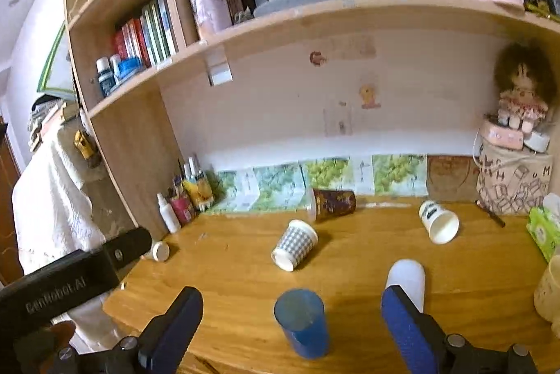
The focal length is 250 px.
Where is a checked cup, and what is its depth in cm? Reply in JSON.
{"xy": [294, 245], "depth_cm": 48.8}
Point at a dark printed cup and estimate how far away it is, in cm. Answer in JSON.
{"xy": [333, 204], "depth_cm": 58.6}
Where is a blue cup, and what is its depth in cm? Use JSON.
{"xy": [303, 324], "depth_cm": 28.0}
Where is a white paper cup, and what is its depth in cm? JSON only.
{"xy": [439, 221], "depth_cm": 44.6}
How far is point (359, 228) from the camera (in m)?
0.568
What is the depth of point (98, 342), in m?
0.552
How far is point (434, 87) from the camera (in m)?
0.488
